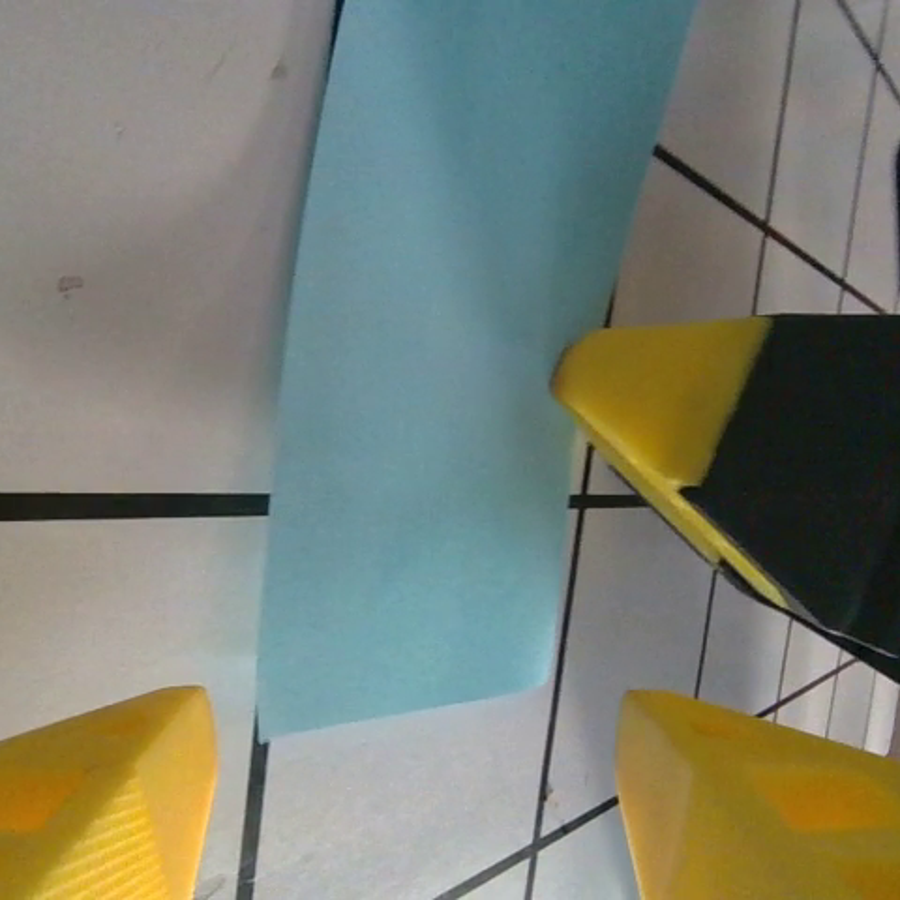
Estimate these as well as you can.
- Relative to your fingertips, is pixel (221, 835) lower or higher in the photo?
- Lower.
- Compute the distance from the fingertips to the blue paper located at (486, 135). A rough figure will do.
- 12 centimetres.
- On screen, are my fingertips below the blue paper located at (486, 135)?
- Yes.
